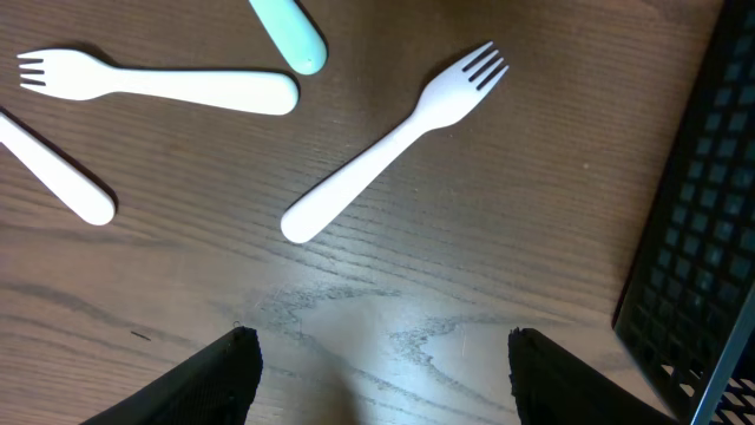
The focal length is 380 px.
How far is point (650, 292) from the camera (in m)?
0.212
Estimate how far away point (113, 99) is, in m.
0.220
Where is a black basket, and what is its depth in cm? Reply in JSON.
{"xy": [685, 313], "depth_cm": 18.4}
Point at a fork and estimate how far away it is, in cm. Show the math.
Pixel: (460, 87)
Endpoints: (285, 234), (498, 56)
Span in the image = √((498 − 285)² + (234 − 56)²) = 278 px
True span ≈ 15.9 cm
Distance from the camera = focal length × true span / span in the image = 380 × 15.9 / 278 = 21.7 cm
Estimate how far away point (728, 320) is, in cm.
15.7
